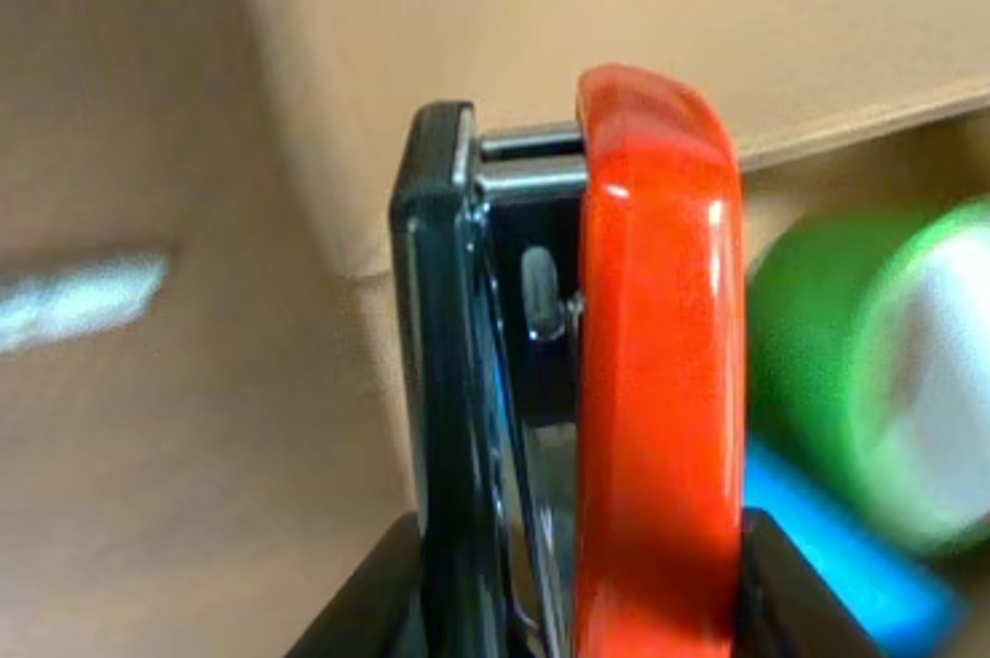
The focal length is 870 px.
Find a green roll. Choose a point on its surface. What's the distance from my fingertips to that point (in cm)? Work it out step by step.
Where the fingertips would meet: pixel (586, 553), depth ≈ 9.5 cm
Green roll: pixel (908, 306), depth ≈ 21.6 cm
Ahead = object depth - fingertip depth = 21.6 - 9.5 = 12.1 cm
Right of the fingertips ≈ 7.9 cm
Down from the fingertips ≈ -1.9 cm
Straight-line distance = sqrt(ahead^2 + right^2 + down^2) = sqrt(12.1^2 + 7.9^2 + (-1.9)^2) = 14.6 cm
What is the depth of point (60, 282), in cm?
23.4
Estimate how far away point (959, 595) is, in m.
0.228
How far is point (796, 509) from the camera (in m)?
0.203
